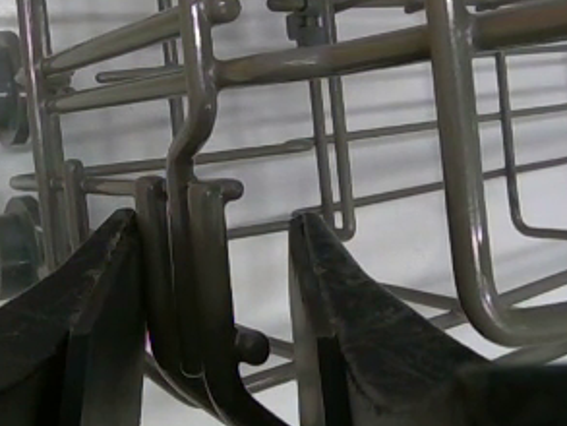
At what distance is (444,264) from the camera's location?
36.0 cm

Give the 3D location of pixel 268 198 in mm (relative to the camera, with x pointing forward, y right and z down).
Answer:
(303, -6, -6)

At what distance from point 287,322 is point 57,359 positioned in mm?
236

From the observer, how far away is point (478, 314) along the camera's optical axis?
0.101m

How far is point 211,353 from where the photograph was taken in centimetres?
12.8

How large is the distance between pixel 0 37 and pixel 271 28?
10.4cm

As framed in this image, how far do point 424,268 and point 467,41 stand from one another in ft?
0.875

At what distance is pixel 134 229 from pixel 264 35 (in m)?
0.176

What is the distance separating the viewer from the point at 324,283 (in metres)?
0.107

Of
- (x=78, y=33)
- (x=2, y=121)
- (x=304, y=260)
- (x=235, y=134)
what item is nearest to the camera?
(x=304, y=260)

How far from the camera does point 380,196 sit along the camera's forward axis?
330mm

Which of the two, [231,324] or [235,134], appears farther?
[235,134]

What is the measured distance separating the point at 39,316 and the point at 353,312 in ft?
0.128

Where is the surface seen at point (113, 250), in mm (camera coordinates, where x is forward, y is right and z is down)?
(120, -27, 6)

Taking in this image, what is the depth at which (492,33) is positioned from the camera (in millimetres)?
94

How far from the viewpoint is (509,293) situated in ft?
1.227

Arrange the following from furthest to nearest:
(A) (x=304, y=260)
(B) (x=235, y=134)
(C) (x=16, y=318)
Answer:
(B) (x=235, y=134), (A) (x=304, y=260), (C) (x=16, y=318)

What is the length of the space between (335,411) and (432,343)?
0.051ft

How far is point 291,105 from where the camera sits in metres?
0.304

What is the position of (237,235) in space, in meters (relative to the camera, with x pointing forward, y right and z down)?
(0.294, -0.018, 0.008)

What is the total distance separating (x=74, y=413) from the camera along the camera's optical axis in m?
0.079

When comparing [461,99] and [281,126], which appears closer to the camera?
[461,99]

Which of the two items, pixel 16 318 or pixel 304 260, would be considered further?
pixel 304 260
